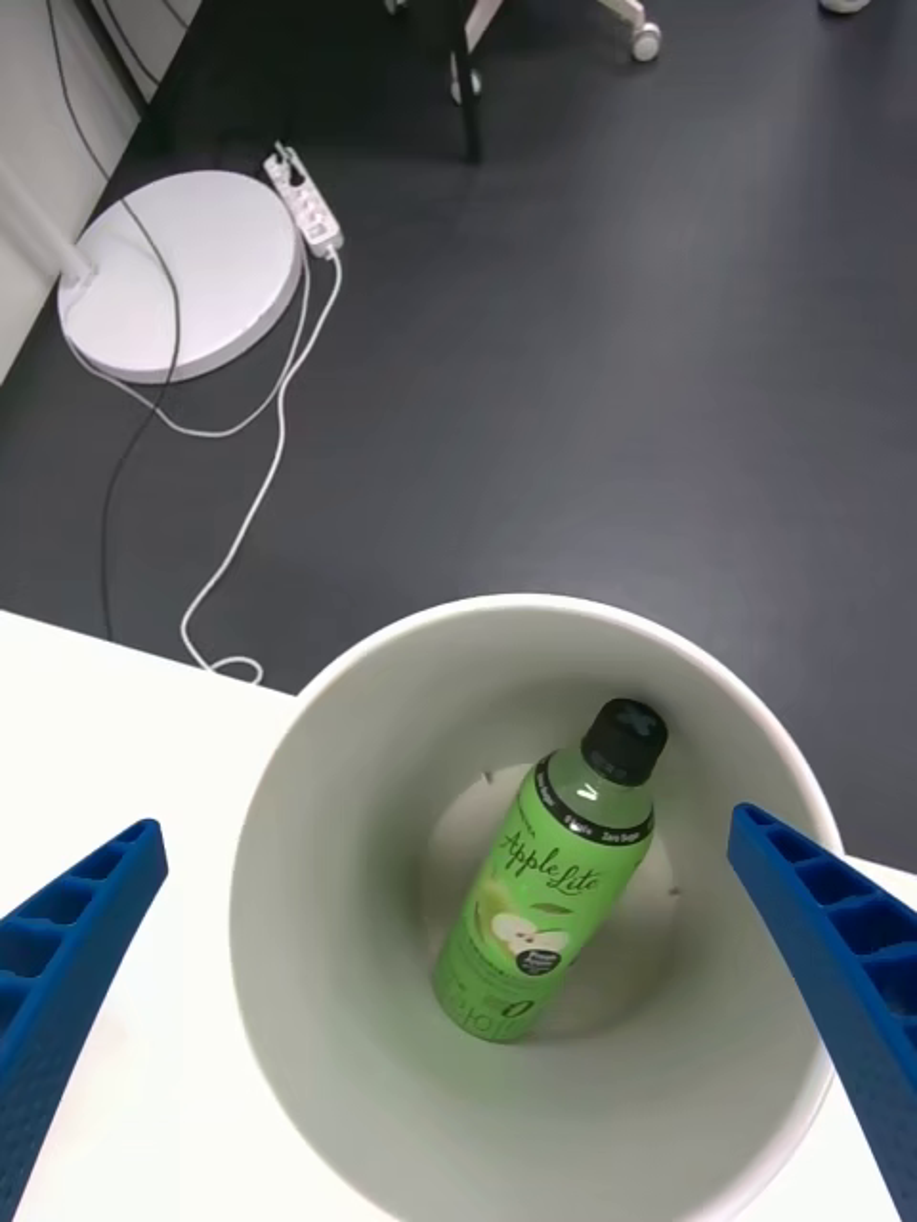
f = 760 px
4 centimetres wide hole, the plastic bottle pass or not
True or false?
false

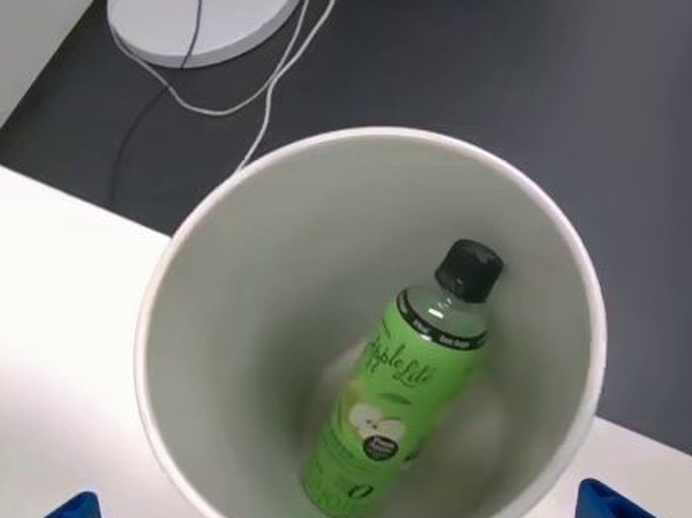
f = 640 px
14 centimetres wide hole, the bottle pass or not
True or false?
true

